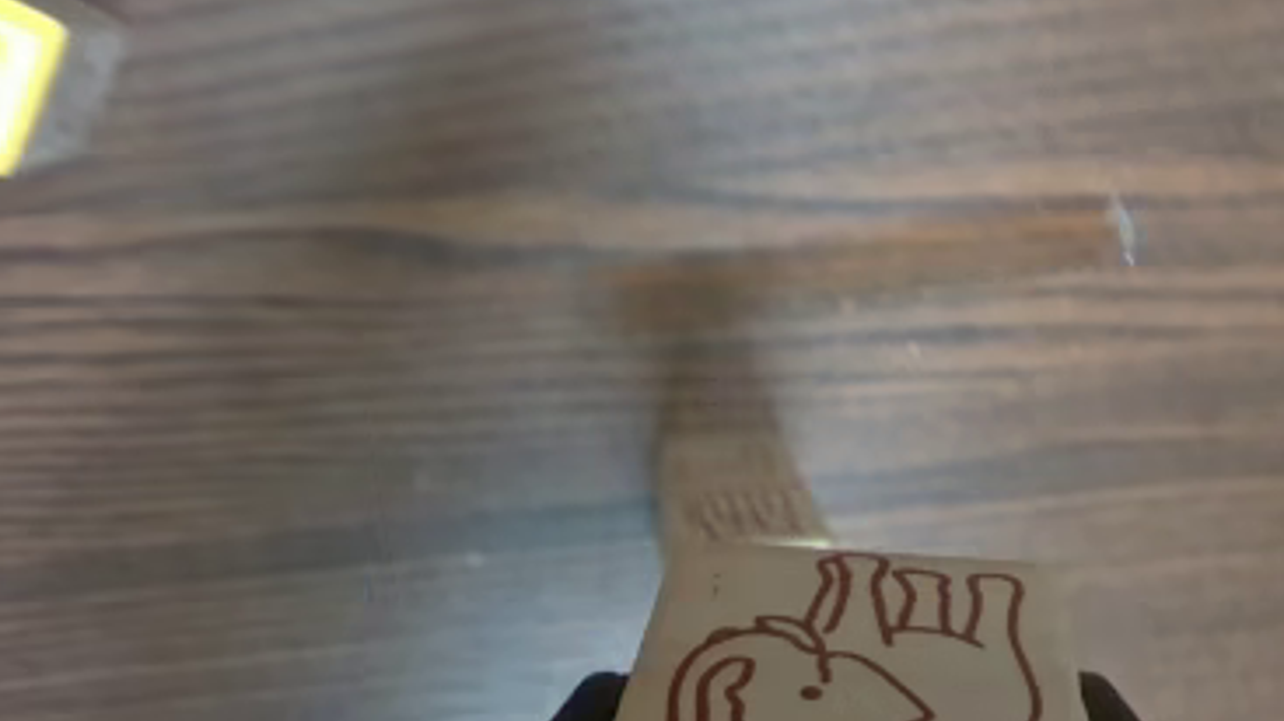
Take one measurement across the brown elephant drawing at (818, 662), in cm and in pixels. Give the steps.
Actual size ≈ 2.5 cm
Edges: (676, 669), (1022, 654)
Apparent size = √((1022 - 676)² + (669 - 654)²) = 346 px
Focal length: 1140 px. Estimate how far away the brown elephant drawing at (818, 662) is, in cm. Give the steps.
Distance = focal length × actual size / apparent size = 1140 × 2.5 / 346 = 8.2 cm
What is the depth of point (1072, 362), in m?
0.28
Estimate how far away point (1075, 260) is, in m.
0.27
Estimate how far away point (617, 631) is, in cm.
27.4
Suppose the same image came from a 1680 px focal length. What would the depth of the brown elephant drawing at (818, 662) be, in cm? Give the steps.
Distance = focal length × actual size / apparent size = 1680 × 2.5 / 346 = 12.1 cm
